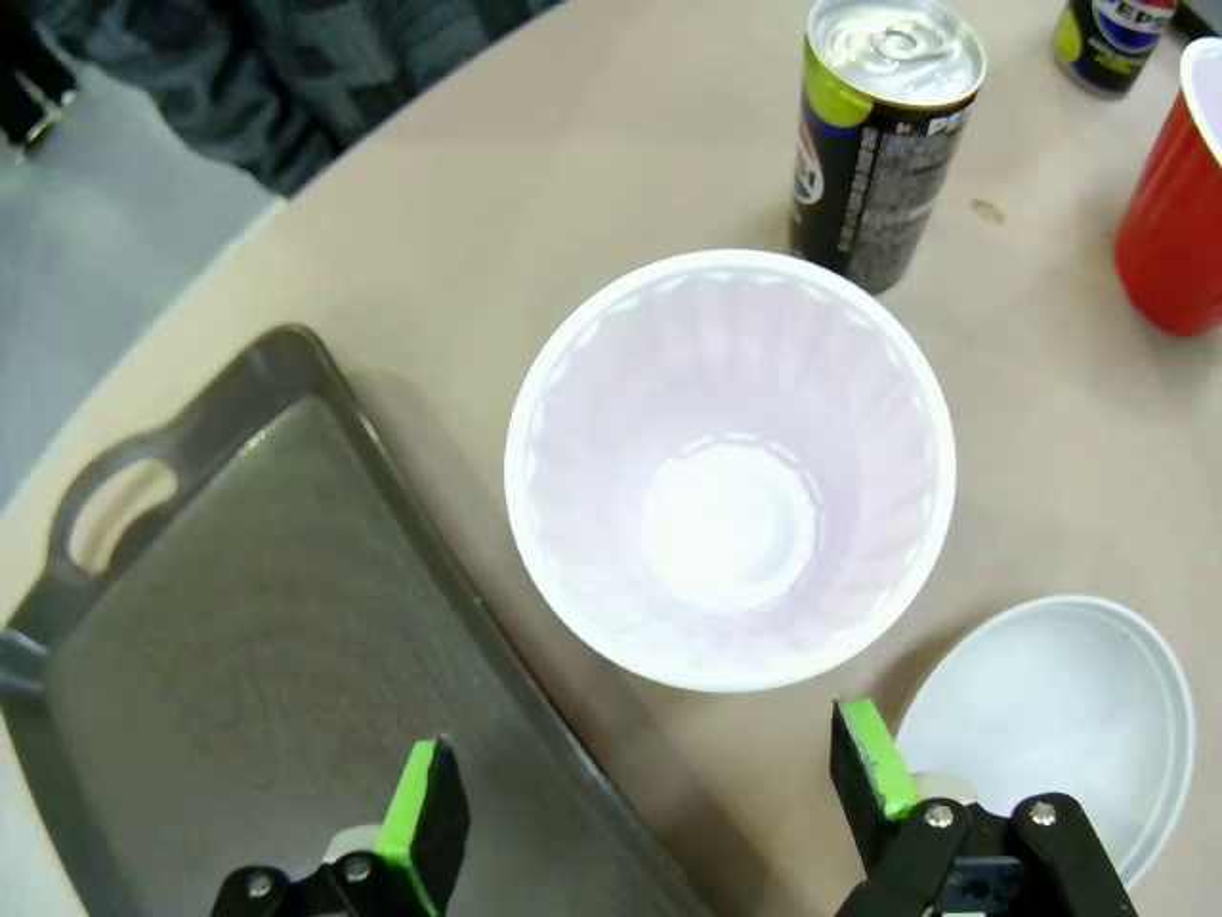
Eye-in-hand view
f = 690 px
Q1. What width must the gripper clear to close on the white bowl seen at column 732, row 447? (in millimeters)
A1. 97 millimeters

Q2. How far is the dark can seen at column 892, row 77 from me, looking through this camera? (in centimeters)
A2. 14.5 centimeters

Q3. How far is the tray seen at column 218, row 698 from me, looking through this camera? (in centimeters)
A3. 25.8 centimeters

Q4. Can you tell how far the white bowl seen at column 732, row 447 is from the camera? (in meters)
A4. 0.237 meters

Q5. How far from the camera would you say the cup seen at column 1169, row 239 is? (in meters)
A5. 0.187 meters

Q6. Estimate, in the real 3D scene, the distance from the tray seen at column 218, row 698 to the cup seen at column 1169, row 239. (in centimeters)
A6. 42.8 centimeters

